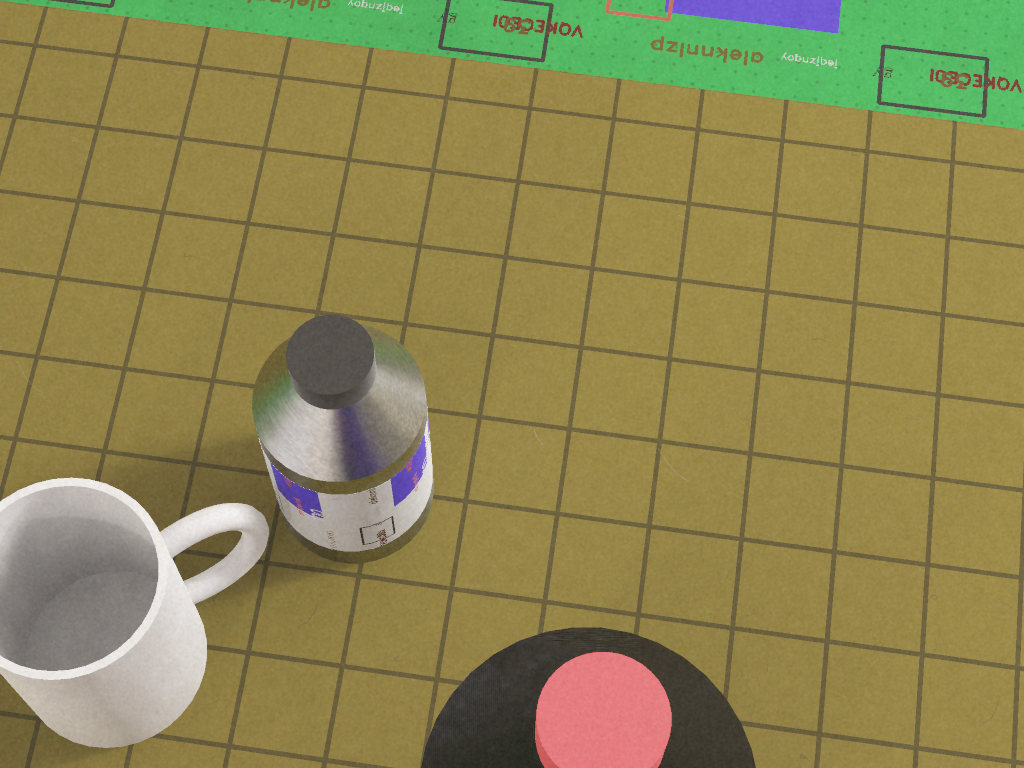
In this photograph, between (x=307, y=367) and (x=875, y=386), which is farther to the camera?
(x=875, y=386)

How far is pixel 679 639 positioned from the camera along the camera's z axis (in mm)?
761

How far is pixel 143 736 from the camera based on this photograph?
29.12 inches

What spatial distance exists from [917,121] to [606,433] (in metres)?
0.20

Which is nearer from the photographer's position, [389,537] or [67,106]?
[389,537]

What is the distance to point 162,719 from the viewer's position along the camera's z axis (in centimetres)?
73.5

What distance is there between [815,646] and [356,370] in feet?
0.73

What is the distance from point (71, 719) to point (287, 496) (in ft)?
0.36

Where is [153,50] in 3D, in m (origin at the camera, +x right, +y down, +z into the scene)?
(-0.159, -0.148, 0.868)

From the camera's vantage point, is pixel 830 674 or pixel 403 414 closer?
pixel 403 414

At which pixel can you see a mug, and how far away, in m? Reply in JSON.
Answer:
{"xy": [100, 598], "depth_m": 0.762}

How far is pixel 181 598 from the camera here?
2.289 feet

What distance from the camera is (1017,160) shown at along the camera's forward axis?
33.38 inches

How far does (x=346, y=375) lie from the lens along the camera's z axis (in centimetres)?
66.2

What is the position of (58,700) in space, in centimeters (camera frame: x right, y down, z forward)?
(-15.7, 11.0, 67.8)

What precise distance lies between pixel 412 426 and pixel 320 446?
0.03 meters

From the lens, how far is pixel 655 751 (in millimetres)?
430

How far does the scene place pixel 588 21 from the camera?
163.8 centimetres
